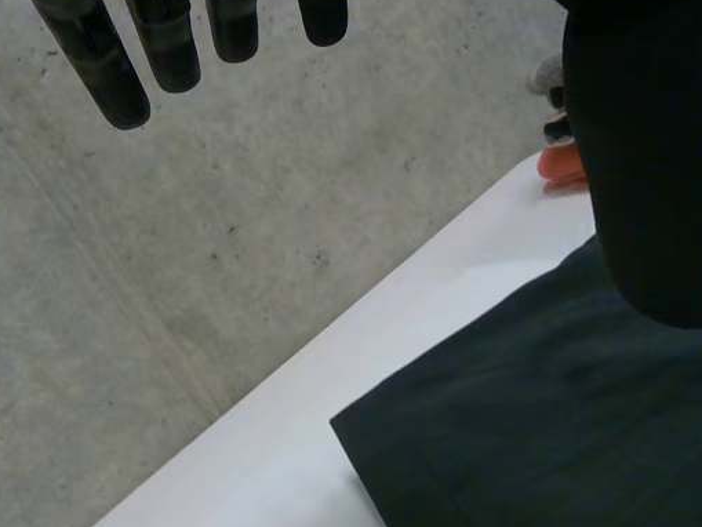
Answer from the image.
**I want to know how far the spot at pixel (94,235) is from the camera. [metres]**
0.560 metres

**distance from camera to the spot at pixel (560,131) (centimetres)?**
56.1 centimetres

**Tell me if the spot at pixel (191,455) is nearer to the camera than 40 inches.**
yes

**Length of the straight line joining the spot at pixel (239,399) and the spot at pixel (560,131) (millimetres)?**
457 millimetres

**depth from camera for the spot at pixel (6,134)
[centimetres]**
52.7 centimetres

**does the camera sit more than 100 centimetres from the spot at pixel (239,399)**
no

